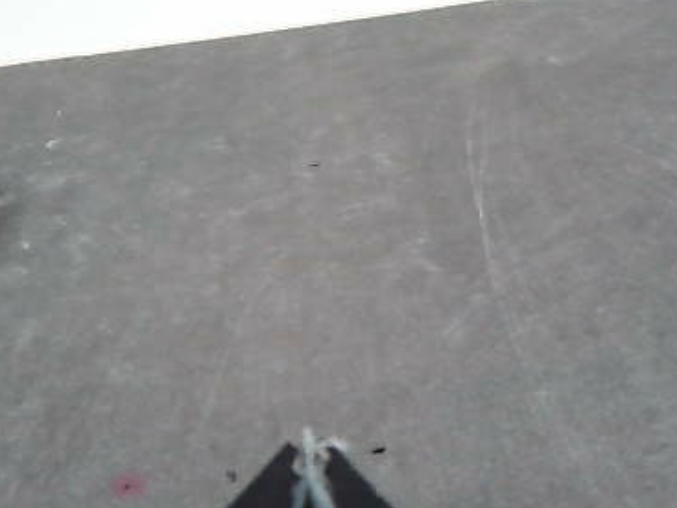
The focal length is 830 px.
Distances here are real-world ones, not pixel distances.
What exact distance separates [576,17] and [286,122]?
280mm

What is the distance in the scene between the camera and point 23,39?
70.1 cm

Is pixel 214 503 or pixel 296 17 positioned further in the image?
pixel 296 17

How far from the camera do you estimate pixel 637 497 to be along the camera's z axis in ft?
0.855

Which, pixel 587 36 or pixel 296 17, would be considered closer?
pixel 587 36

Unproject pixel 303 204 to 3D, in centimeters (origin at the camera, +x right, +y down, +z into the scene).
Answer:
(-1.9, -2.7, 44.9)

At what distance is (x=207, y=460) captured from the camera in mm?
290

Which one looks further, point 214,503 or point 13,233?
point 13,233

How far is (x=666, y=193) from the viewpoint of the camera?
1.392 ft

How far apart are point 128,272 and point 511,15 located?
0.437m

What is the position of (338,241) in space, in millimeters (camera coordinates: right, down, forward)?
(0, -6, 413)

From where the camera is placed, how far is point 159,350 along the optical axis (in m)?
0.348

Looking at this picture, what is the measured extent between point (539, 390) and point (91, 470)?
0.165 m

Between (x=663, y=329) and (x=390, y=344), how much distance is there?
0.107 meters

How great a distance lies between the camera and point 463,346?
13.10 inches

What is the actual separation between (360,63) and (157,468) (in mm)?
421

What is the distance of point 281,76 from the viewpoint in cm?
63.1

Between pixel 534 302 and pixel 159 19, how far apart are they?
47.4cm

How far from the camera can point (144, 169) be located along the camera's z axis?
1.667ft

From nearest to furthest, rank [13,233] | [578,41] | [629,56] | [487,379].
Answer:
[487,379] < [13,233] < [629,56] < [578,41]

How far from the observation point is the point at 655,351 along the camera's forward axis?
1.052 ft

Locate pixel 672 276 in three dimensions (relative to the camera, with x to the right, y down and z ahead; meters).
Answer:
(0.143, 0.010, 0.363)

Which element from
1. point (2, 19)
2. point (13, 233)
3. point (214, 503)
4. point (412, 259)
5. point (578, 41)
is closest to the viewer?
point (214, 503)
